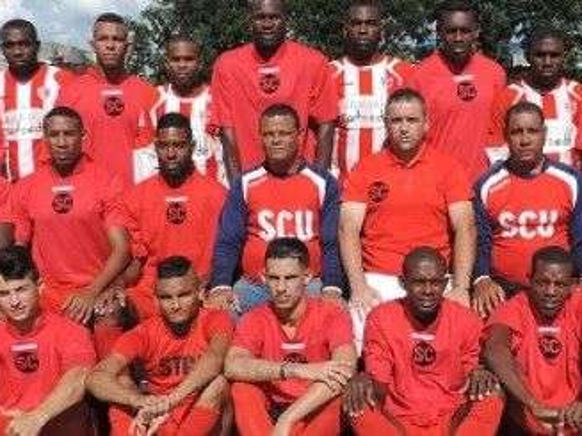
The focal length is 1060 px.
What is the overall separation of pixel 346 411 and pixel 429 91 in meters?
2.85

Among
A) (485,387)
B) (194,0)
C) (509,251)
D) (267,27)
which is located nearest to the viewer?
(485,387)

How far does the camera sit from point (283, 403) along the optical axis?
493cm

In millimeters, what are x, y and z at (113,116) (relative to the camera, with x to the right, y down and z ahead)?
(-1209, -694, 7409)

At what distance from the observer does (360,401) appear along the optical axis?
183 inches

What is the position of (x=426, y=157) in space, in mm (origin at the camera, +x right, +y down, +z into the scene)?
(723, -324, 5628)

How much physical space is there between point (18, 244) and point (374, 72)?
253cm

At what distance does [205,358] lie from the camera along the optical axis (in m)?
4.93

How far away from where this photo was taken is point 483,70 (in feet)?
22.7

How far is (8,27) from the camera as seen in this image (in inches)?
280

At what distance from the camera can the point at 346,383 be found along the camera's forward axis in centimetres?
472

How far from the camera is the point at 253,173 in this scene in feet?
19.0

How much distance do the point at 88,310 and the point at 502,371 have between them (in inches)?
85.3

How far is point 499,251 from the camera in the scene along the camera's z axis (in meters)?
5.63

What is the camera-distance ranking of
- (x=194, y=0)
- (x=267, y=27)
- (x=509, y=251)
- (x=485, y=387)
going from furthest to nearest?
(x=194, y=0) > (x=267, y=27) > (x=509, y=251) > (x=485, y=387)

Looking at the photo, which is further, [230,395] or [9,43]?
[9,43]

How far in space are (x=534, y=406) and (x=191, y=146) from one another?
254cm

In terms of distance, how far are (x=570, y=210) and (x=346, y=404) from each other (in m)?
1.71

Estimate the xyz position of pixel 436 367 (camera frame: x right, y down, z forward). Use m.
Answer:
(0.66, 0.68, 4.79)

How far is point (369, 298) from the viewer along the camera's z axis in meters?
5.37

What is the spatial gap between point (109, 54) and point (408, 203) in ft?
8.79

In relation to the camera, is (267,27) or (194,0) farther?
(194,0)

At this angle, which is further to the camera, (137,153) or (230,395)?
(137,153)
